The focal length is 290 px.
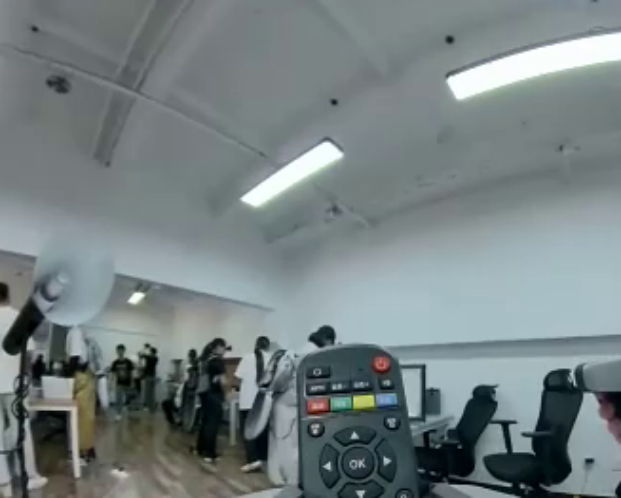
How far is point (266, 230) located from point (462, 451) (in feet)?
12.70

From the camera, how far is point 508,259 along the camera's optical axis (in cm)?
233.1

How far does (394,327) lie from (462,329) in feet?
2.51

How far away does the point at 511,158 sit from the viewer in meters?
2.30

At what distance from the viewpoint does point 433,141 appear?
2.69m

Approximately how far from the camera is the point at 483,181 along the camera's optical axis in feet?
8.71

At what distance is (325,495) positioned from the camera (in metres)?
0.08

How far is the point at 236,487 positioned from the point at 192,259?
2.71m

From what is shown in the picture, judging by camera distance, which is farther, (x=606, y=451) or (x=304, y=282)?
(x=304, y=282)

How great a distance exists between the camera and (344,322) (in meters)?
3.43

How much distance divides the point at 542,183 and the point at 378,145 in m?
1.62

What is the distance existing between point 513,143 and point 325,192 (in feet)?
6.17

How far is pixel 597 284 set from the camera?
1703 millimetres

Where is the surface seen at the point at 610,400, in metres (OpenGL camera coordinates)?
(0.255, -0.108, -0.140)

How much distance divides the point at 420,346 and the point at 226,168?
2992 mm

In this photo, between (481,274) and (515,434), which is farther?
(481,274)

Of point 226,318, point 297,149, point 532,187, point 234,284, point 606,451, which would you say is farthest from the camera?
point 226,318

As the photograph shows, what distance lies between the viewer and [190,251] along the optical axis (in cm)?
373.9

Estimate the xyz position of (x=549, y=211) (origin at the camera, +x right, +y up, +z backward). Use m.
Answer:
(2.125, 0.496, -2.188)

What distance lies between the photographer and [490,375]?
2135 mm

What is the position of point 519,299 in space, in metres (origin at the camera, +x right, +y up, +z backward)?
(1.841, -0.340, -2.139)

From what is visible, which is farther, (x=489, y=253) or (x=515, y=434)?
(x=489, y=253)

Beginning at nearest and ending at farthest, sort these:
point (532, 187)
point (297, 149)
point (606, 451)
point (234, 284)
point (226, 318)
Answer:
point (606, 451), point (532, 187), point (297, 149), point (234, 284), point (226, 318)
